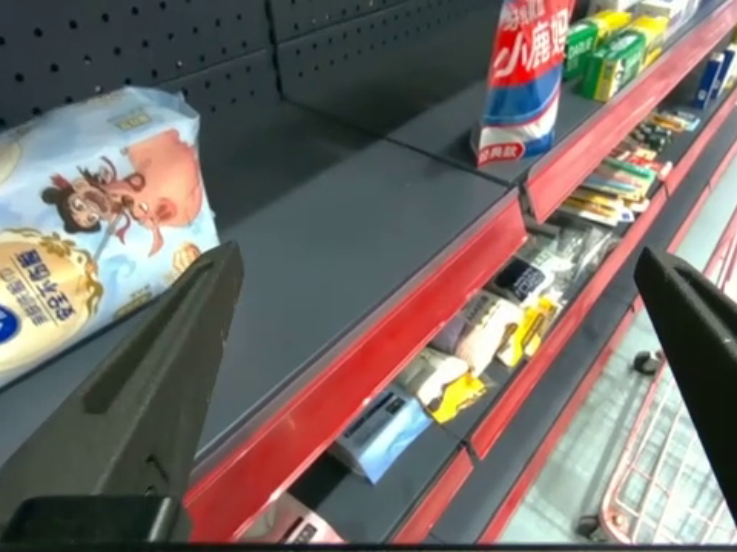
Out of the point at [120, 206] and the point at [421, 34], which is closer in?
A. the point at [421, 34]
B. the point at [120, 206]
B.

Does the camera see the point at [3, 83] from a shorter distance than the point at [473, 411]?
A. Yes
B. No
A.

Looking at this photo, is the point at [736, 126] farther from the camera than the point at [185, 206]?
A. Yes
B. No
A.

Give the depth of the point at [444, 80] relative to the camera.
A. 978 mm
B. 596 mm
B.

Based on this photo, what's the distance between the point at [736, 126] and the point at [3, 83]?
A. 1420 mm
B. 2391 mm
B.

